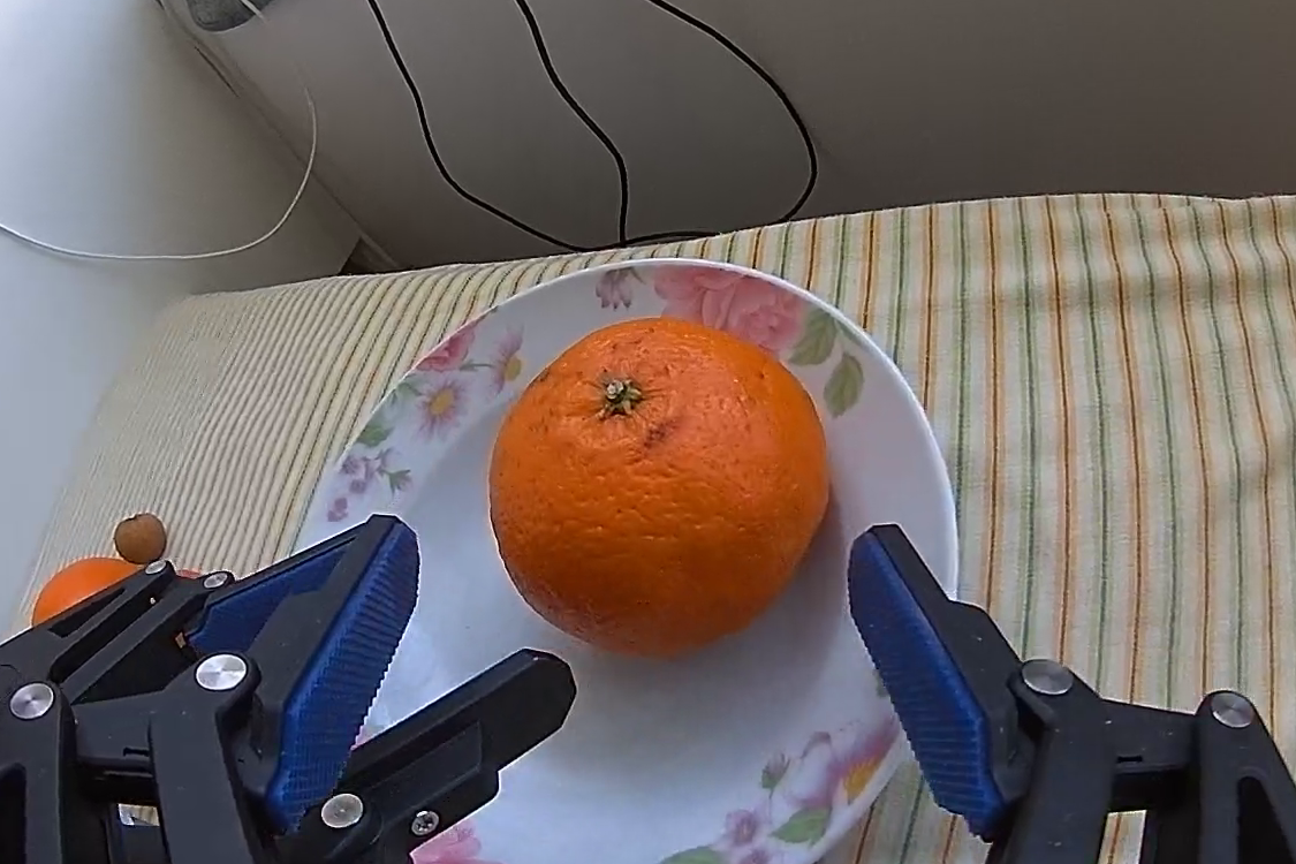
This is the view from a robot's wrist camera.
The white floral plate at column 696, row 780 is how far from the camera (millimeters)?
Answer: 129 millimeters
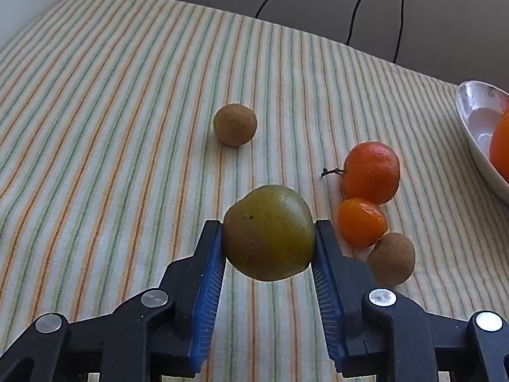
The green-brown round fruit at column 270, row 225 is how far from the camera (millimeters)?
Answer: 104 millimeters
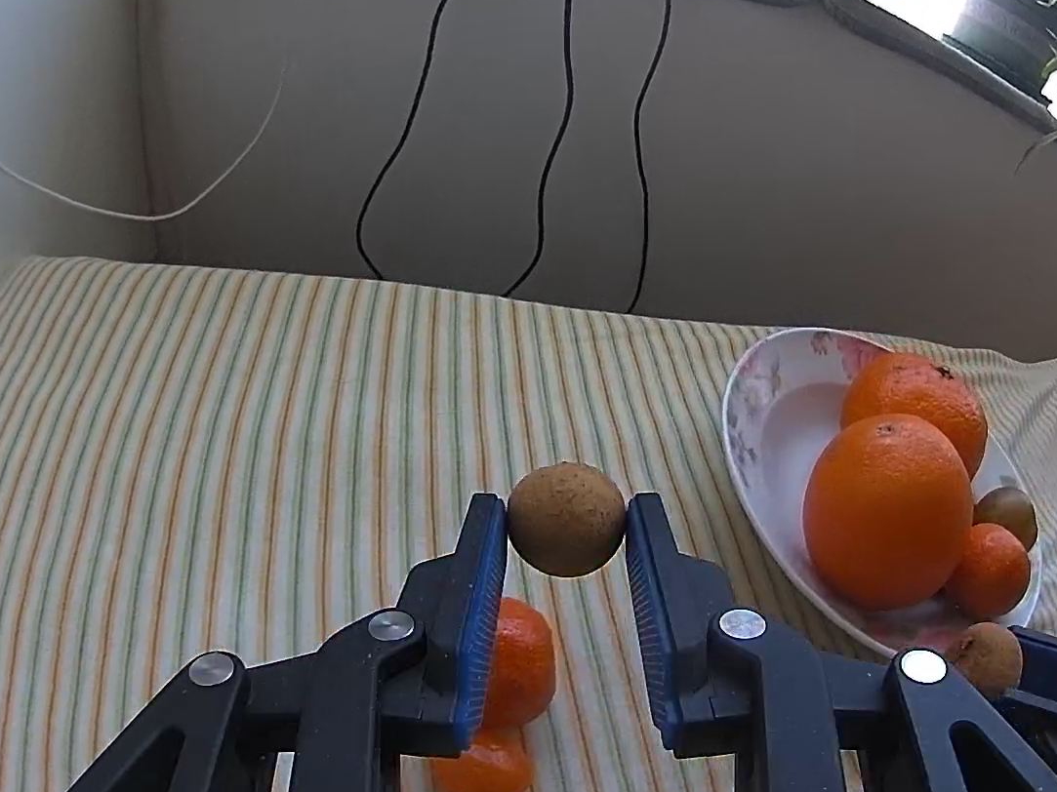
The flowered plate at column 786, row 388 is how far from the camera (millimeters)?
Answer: 257 millimeters
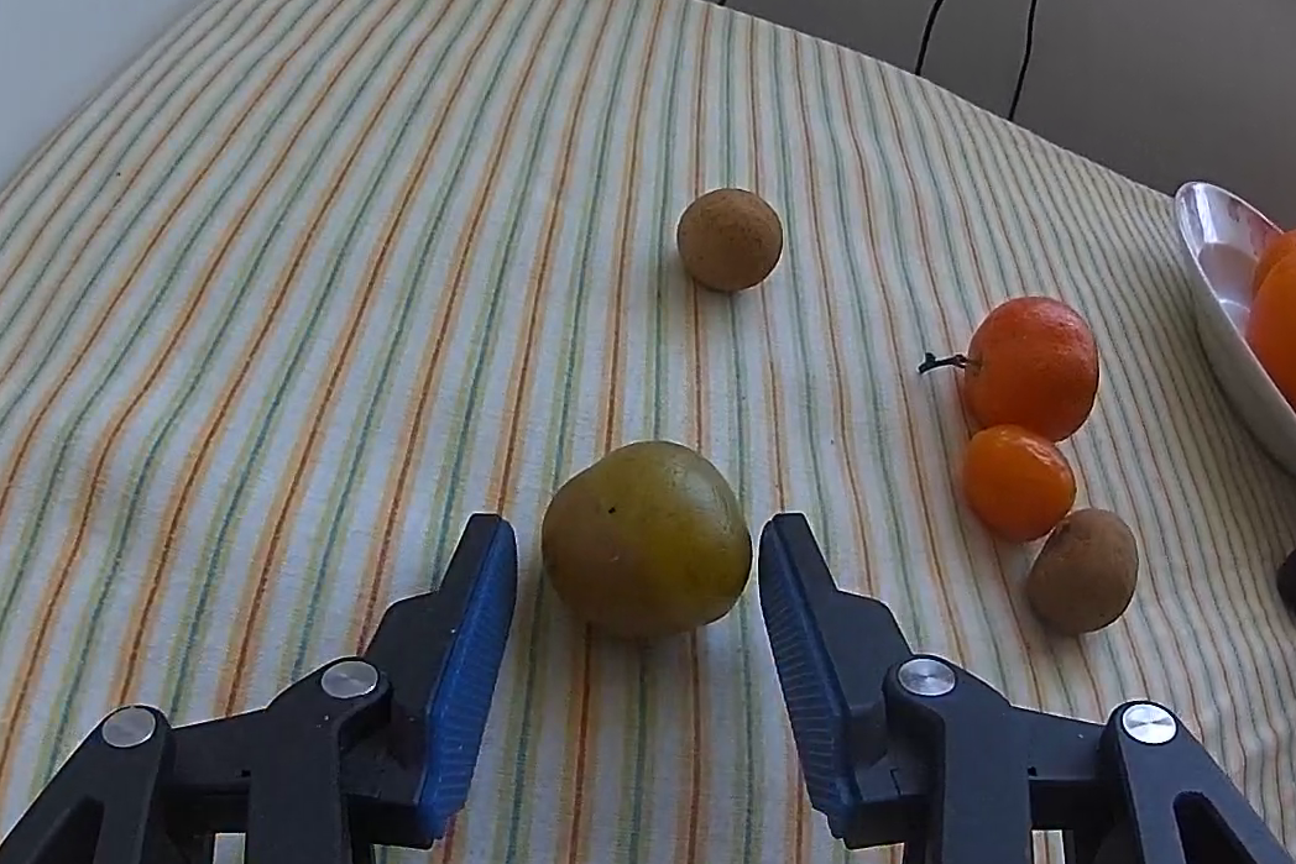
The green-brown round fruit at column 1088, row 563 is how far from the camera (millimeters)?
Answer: 132 millimeters
